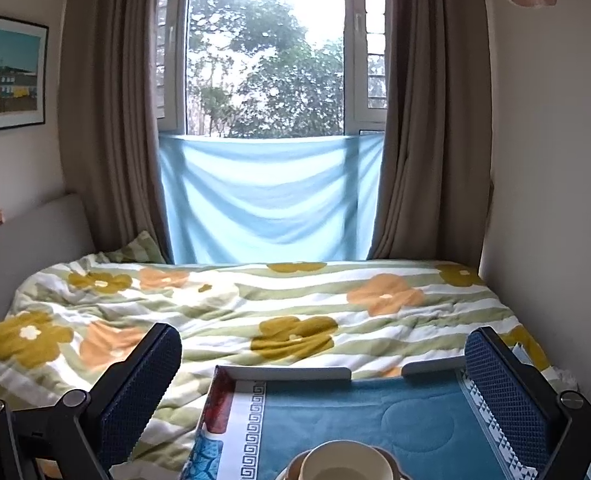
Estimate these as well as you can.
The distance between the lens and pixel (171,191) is 165.6 cm.
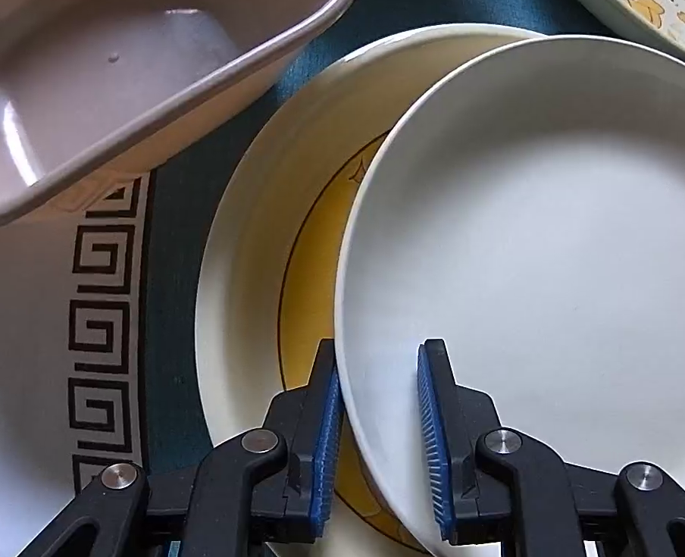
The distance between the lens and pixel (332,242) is 13.3 cm.
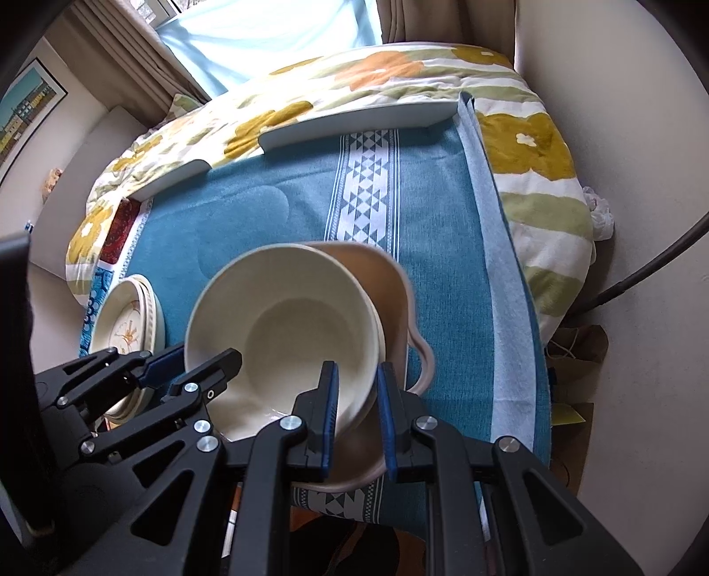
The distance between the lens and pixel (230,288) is 13.8 cm.
